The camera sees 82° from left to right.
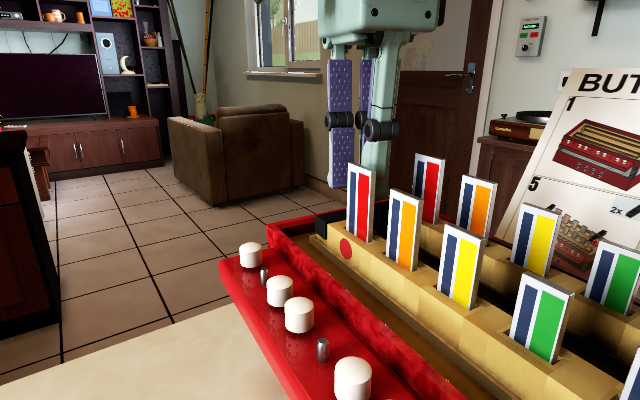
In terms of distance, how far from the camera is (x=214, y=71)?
15.986ft

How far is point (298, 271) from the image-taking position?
0.255m

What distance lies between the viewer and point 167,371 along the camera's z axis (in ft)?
1.126

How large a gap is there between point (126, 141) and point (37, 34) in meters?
1.376

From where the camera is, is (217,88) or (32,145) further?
(217,88)

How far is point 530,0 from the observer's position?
160.3 cm

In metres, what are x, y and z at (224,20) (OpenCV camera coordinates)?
(-1.112, -2.090, 4.302)

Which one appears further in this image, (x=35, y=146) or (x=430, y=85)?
(x=35, y=146)

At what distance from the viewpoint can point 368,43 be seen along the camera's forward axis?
0.229m

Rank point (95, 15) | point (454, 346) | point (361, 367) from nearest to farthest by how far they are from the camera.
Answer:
point (361, 367) → point (454, 346) → point (95, 15)

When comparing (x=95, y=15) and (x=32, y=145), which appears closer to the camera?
(x=32, y=145)

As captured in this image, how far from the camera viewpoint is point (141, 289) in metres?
1.866

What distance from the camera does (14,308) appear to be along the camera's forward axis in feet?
4.898

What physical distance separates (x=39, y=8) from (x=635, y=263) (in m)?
4.638

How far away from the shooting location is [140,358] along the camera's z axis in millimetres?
358

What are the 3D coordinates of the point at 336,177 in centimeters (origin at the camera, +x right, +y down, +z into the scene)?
(1.3, -1.8, 29.2)

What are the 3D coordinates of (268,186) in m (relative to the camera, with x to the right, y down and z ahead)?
(-0.440, -0.115, 3.154)

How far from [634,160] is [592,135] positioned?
0.042m

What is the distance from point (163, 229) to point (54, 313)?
1.000m

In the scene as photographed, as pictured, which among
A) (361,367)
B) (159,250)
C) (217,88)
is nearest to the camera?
(361,367)

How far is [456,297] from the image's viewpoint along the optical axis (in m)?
0.182

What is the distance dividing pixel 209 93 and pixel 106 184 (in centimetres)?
195.5

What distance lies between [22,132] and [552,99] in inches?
91.76
